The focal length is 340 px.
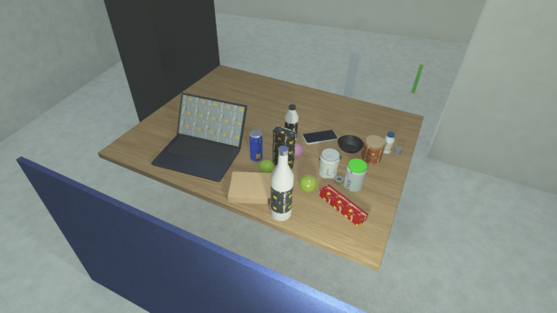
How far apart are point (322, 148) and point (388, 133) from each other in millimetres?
287

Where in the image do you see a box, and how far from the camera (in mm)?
[284,140], 1331 mm

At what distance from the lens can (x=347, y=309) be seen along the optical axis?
81.4 centimetres

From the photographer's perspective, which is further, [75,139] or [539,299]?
[75,139]

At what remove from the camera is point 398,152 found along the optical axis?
150.5 centimetres

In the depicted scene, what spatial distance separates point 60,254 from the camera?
1805 millimetres

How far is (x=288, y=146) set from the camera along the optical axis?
134.1 cm

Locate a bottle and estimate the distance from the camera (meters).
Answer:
(281, 187), 1.113 meters

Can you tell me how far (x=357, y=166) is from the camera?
128.1 cm

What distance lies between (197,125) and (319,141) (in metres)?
0.549

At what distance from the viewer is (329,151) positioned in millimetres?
1352

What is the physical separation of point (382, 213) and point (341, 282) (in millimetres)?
628

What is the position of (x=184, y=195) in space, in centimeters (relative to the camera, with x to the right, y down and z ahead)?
(-58.5, 24.5, 213.9)

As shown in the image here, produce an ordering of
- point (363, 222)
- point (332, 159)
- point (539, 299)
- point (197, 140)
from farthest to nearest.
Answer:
point (539, 299), point (197, 140), point (332, 159), point (363, 222)

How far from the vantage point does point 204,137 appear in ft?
5.045

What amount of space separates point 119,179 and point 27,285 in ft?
2.490

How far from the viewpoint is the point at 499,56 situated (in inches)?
74.88

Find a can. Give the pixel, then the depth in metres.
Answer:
[256, 145], 1.399 metres

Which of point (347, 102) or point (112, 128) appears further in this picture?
point (112, 128)

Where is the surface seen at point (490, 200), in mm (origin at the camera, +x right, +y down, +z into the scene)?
(1333, 279, 2162)

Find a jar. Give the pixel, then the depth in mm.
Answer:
(355, 175), 1277 mm
